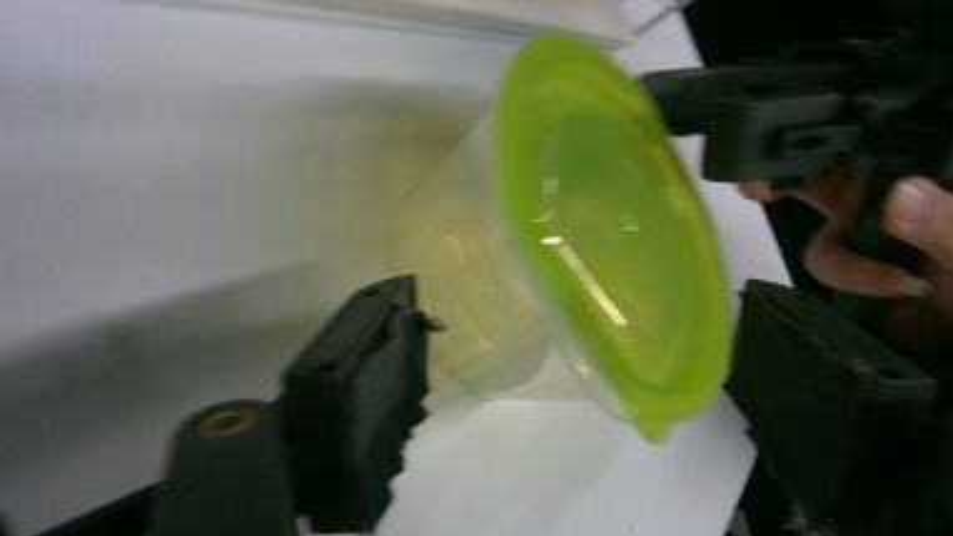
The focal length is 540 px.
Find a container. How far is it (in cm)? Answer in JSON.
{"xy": [550, 213], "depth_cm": 11.8}
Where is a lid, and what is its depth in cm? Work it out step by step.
Pixel: (604, 210)
Endpoints: (521, 53), (704, 408)
Size in the image = √((704 - 521)² + (408 - 53)²) = 399 px
Actual size ≈ 9.8 cm
Distance from the camera = focal length × actual size / size in the image = 540 × 9.8 / 399 = 13.3 cm
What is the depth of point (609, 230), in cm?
13.8
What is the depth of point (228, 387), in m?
0.114
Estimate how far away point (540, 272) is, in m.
0.101
